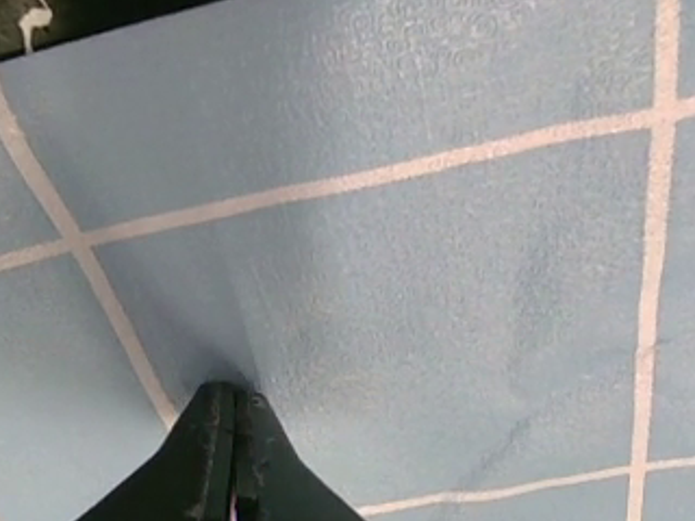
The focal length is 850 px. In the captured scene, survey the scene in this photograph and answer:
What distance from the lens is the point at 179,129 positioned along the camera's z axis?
0.112m

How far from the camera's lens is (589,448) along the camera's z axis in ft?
0.546

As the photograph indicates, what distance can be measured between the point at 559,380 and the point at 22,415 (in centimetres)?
9.5

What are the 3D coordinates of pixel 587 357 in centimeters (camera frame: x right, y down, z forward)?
(4.0, 1.7, 14.9)

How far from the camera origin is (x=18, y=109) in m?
0.107

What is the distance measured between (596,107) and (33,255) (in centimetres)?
8.2

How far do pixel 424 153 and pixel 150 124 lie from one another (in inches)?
1.47

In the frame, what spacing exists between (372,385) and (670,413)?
57 millimetres

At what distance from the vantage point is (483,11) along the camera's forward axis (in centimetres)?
10.7

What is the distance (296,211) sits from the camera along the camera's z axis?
123 mm

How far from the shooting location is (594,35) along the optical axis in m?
0.110

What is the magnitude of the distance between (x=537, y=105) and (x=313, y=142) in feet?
0.098

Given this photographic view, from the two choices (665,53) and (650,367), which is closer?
(665,53)

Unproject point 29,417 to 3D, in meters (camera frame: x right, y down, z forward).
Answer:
(-0.057, 0.028, 0.145)

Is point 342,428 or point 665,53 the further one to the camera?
point 342,428

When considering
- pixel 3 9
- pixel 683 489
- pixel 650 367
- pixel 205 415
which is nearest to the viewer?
pixel 3 9

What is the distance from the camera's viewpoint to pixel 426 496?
17.2 centimetres

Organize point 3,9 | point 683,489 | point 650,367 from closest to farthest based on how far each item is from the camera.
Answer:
point 3,9 < point 650,367 < point 683,489

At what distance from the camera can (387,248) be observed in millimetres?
129

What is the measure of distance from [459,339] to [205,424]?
46 millimetres

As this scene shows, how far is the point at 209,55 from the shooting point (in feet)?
0.347

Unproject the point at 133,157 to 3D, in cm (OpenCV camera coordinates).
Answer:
(-2.9, -1.4, 11.4)

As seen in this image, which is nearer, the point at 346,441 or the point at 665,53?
the point at 665,53
